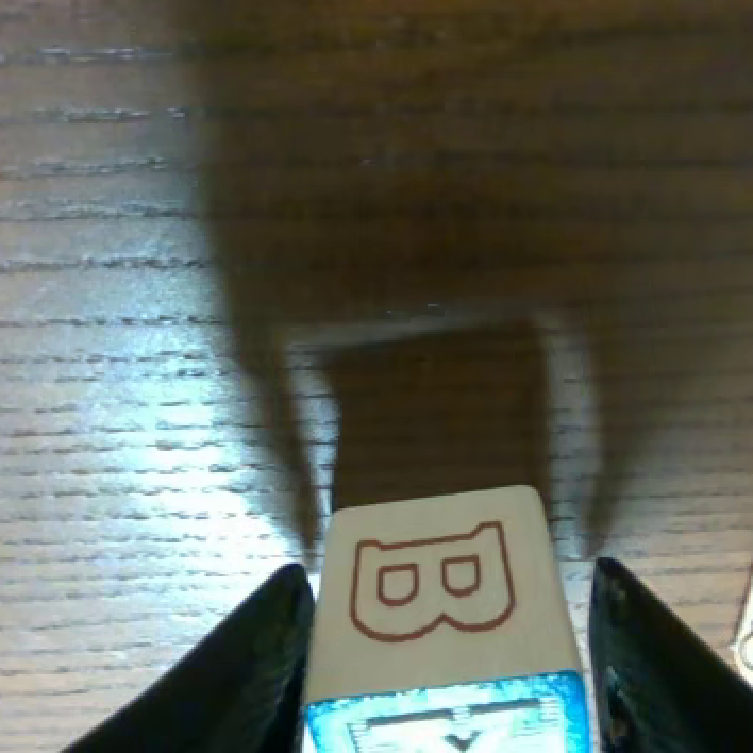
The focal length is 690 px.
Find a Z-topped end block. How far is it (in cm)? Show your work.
Pixel: (441, 664)
Edge pixels: (315, 620), (569, 620)
Span in the image = 569 − 315 = 254 px
Real span ≈ 2.9 cm
Depth = focal length × real span ÷ span in the image = 690 × 2.9 ÷ 254 = 7.9 cm
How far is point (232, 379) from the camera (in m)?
0.09
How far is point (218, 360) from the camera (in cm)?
8.5
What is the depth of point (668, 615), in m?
0.07
